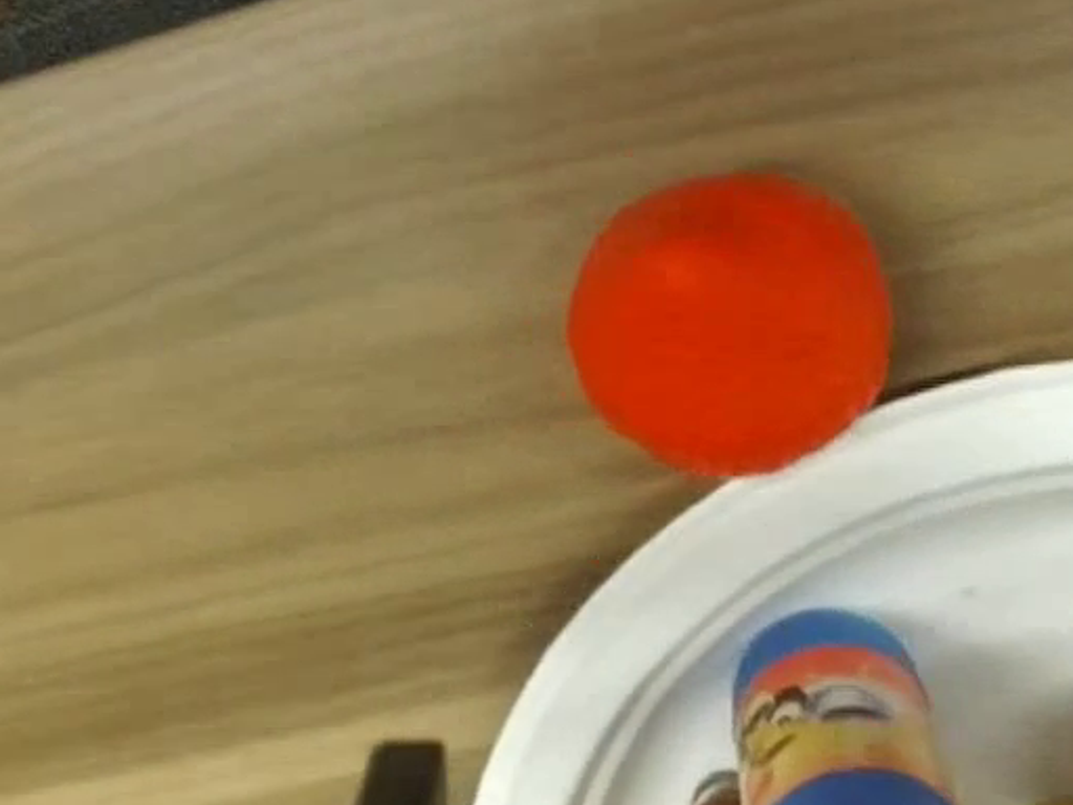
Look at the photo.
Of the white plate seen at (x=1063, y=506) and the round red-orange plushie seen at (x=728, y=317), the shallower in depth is the round red-orange plushie.
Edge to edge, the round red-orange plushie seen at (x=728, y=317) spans 4.5 centimeters.
